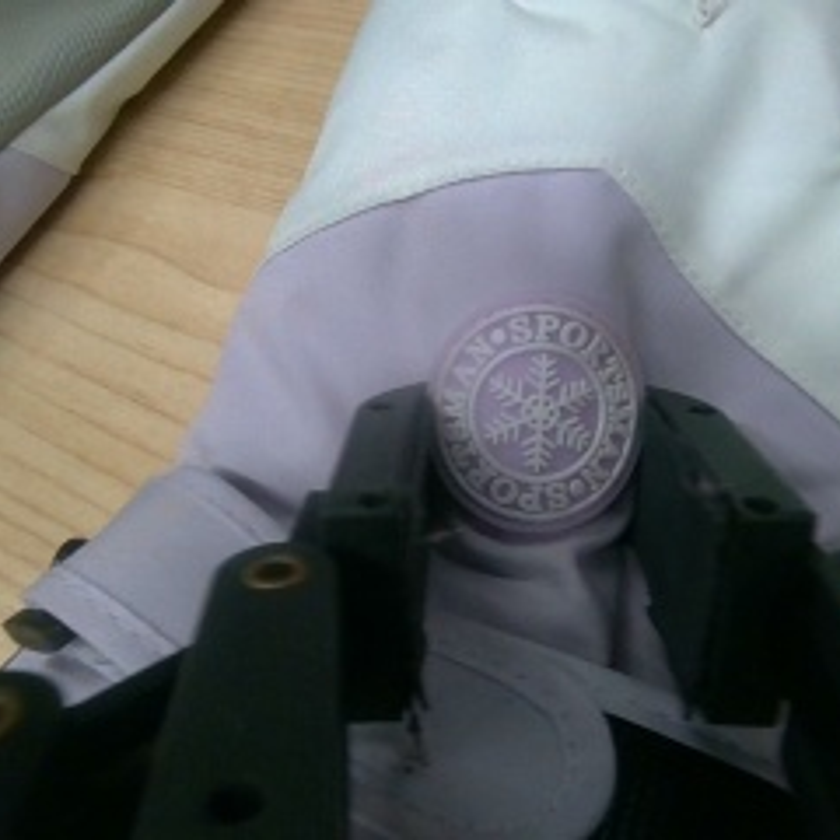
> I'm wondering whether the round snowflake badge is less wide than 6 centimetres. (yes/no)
yes
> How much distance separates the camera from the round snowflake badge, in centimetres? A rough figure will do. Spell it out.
nine centimetres
